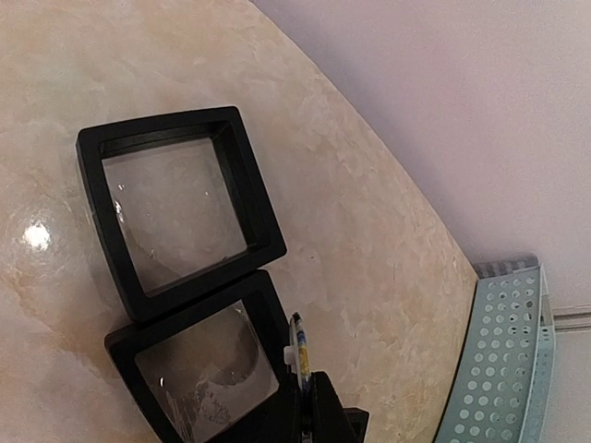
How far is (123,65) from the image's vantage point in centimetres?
11.6

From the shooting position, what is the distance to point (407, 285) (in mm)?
228

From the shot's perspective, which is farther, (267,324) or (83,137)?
(267,324)

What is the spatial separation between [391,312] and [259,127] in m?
0.151

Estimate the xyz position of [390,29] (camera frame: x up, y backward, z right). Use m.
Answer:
(0.128, -0.175, 0.061)

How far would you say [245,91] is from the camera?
0.523 ft

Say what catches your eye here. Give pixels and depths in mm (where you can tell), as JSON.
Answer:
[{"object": "black square frames", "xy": [175, 208], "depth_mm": 125}, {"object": "brooch", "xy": [297, 351]}]

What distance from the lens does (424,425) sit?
0.721 ft

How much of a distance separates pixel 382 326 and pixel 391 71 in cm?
17.9

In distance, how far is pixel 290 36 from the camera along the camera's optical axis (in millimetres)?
205

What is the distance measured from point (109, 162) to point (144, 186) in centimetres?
1.8

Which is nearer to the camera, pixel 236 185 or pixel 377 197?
pixel 236 185

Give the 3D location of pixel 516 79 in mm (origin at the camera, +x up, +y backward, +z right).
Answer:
(96, -162, 148)

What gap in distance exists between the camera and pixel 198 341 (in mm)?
120

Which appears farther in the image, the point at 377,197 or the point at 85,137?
the point at 377,197

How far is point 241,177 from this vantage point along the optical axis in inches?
5.23

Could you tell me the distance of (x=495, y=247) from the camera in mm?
304

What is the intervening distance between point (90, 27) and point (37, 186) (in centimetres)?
8.0
